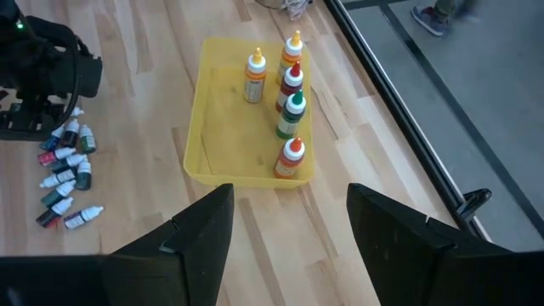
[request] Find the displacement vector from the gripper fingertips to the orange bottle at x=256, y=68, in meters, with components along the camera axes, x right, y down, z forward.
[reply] (-0.032, -0.145, 0.317)
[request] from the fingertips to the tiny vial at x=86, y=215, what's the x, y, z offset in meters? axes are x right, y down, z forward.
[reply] (-0.271, 0.074, 0.278)
